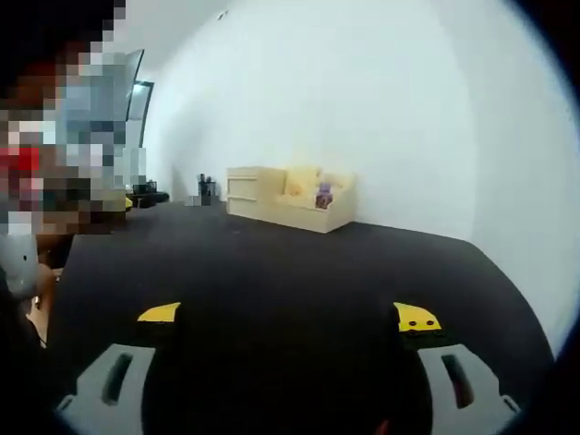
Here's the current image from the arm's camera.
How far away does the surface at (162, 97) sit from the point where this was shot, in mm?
About 1462 millimeters.
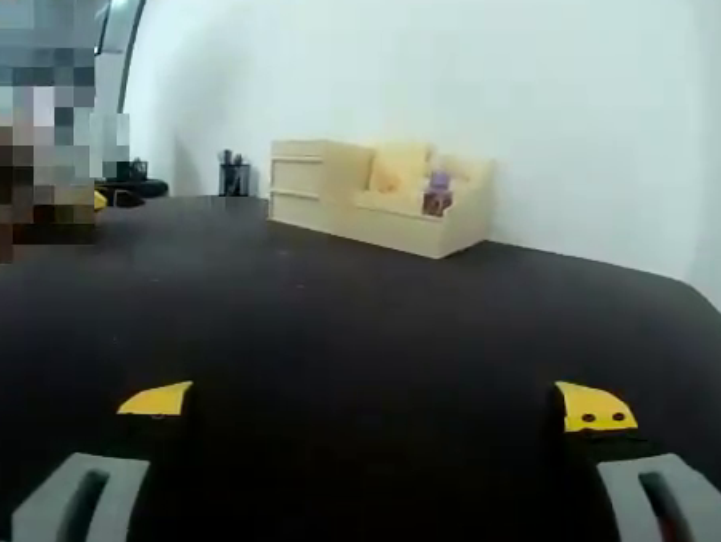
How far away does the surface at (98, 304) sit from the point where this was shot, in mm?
About 198 millimeters.
